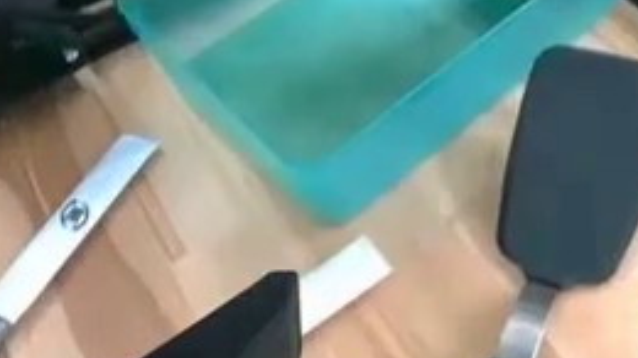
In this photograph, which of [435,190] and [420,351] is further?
[435,190]

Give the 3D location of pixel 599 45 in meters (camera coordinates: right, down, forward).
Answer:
(0.170, -0.081, 0.463)

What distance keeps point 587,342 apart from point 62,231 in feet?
0.927

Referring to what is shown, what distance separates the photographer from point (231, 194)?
1.487ft

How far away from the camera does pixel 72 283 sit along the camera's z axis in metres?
0.441

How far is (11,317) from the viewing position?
425mm

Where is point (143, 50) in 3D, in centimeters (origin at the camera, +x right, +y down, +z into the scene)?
(-11.3, -8.5, 53.7)

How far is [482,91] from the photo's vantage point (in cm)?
43.3

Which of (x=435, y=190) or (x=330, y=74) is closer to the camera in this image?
(x=435, y=190)

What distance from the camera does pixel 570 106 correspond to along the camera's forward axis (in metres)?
0.395

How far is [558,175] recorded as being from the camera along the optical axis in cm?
38.9

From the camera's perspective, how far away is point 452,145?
17.43 inches

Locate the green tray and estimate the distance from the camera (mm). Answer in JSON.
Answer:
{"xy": [349, 64], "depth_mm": 494}

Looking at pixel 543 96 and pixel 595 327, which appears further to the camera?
pixel 543 96

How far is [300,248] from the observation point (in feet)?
1.388

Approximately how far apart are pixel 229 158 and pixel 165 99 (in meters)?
0.068

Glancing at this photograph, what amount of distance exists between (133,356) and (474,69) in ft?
0.740

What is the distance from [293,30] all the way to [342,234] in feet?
0.528

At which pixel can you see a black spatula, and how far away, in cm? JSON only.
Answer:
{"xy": [582, 163], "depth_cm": 38.6}
